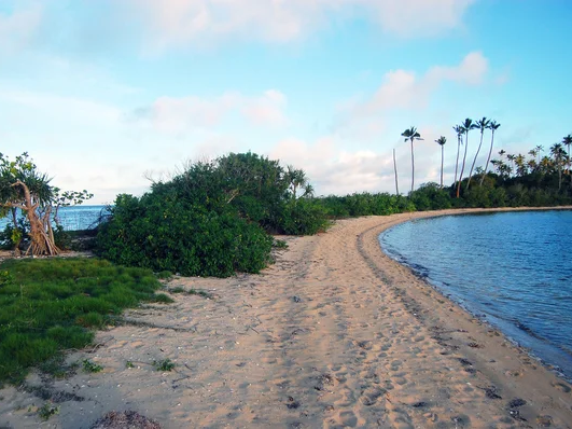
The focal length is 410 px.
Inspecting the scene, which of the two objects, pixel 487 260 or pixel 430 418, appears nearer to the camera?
pixel 430 418

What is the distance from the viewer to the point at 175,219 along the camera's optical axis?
37.6ft

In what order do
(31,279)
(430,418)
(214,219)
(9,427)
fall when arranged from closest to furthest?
(9,427) → (430,418) → (31,279) → (214,219)

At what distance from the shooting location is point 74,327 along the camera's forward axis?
5.47 m

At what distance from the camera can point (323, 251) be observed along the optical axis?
1693cm

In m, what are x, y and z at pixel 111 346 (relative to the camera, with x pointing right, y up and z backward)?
(-2.27, -1.72, -5.20)

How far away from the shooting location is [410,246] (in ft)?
73.1

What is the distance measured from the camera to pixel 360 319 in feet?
24.6

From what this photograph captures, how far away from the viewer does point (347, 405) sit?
4.24 m

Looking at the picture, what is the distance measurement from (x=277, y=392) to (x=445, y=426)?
171cm

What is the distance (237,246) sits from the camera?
10.8 metres

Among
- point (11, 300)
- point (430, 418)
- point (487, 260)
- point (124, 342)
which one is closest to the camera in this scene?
point (430, 418)

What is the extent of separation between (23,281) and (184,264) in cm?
358

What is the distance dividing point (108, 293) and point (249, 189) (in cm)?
1384

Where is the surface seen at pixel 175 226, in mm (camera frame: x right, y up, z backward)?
(-3029, -340, -10958)

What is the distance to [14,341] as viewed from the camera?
15.4ft

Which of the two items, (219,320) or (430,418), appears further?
(219,320)

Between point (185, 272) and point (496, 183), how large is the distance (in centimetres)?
7438

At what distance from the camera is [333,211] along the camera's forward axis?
37.5m

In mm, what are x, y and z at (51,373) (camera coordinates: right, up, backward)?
(-2536, -1717, -4298)

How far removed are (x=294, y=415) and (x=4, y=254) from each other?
43.3ft

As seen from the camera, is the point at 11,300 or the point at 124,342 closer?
the point at 124,342

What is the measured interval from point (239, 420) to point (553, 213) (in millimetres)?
60039
